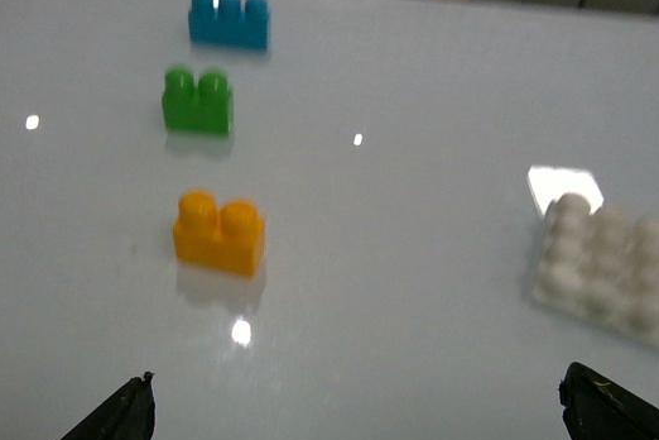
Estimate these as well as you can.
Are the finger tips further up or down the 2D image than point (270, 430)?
up

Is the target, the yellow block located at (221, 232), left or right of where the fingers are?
left

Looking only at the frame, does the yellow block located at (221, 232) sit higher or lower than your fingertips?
higher

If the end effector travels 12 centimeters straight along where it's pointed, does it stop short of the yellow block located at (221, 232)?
yes

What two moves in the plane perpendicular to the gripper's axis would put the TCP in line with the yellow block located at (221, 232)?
6.5 centimeters to the left, then 9.7 centimeters down

